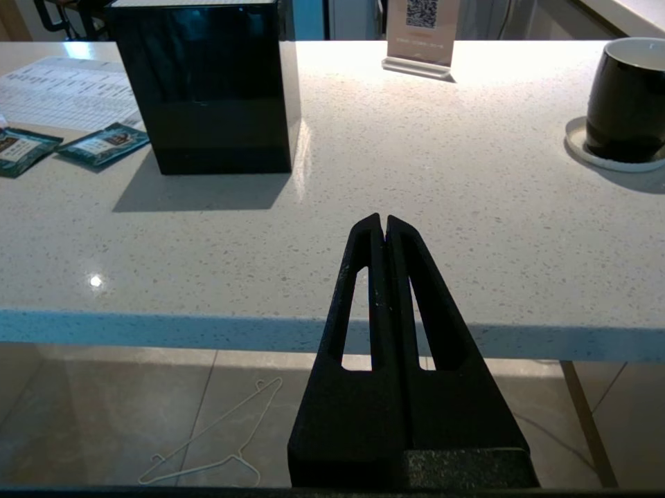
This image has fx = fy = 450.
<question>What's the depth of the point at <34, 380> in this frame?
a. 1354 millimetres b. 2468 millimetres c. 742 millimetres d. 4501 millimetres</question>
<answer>a</answer>
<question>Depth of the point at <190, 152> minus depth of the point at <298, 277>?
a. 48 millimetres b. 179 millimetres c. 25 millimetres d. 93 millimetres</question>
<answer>d</answer>
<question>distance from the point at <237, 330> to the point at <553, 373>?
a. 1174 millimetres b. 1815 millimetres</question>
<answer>a</answer>
